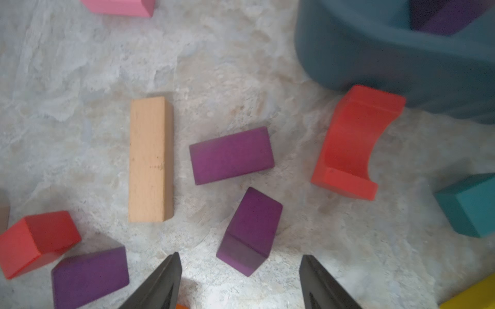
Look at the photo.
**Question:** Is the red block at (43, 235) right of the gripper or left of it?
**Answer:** Left.

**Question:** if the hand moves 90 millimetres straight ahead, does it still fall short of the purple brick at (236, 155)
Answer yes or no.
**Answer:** No.

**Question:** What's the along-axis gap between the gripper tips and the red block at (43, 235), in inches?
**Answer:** 1.0 inches.

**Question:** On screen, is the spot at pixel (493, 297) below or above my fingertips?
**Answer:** Below.

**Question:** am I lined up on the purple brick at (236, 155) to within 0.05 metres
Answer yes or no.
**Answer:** Yes.

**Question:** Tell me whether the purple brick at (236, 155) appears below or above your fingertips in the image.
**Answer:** Above.

